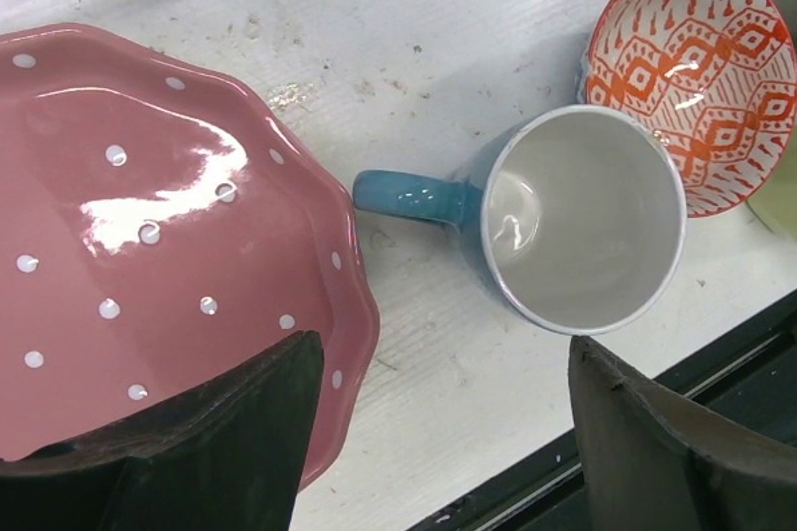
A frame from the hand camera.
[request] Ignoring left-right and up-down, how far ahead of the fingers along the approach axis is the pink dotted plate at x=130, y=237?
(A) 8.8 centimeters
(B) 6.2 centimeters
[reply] B
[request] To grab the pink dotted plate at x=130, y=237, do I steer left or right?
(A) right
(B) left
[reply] B
